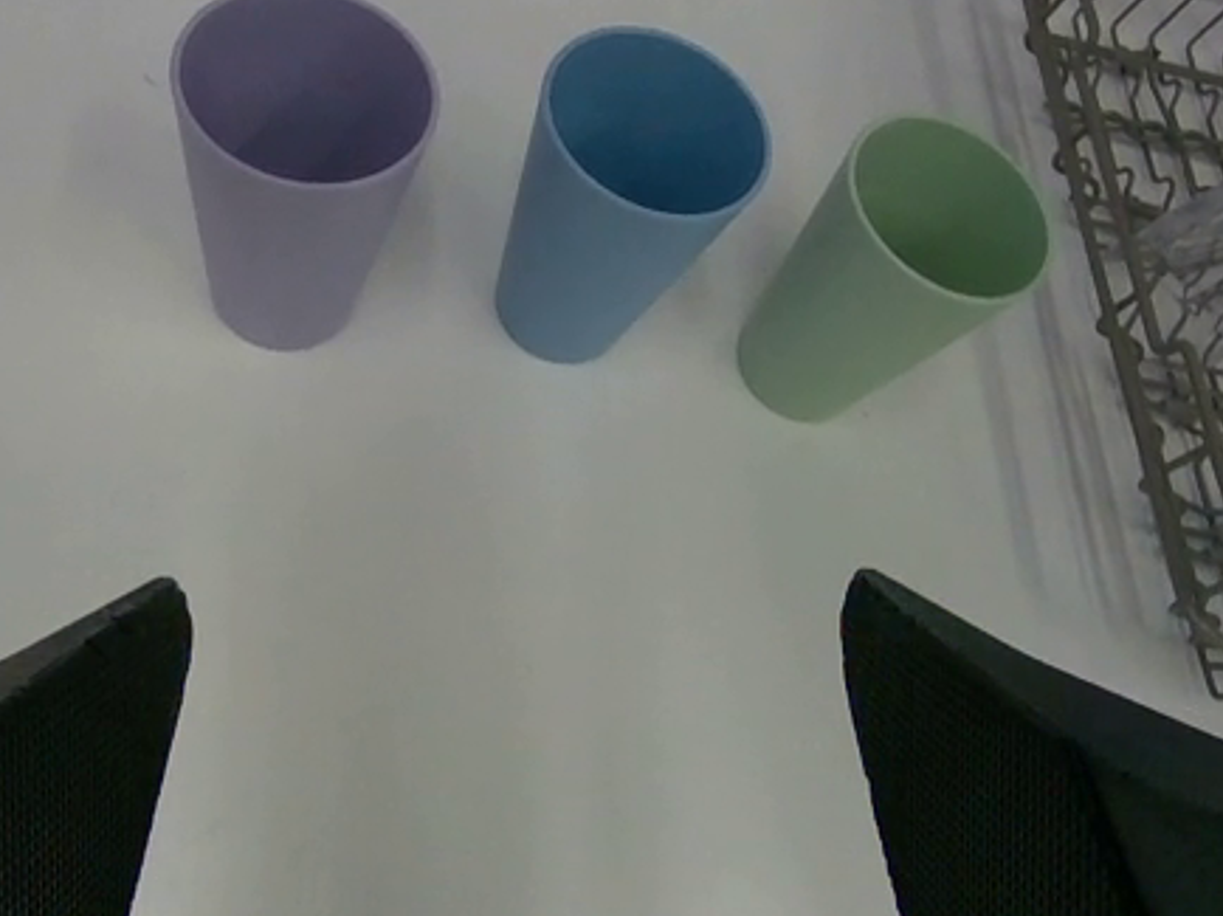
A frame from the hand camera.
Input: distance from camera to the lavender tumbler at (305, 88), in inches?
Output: 16.1 inches
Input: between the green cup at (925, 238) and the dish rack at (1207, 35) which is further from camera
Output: the dish rack
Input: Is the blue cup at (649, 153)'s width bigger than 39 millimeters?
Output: yes
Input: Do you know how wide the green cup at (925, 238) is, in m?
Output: 0.072 meters
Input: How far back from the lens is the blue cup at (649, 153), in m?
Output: 0.452 meters
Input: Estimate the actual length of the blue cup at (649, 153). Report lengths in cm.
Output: 13.1 centimeters
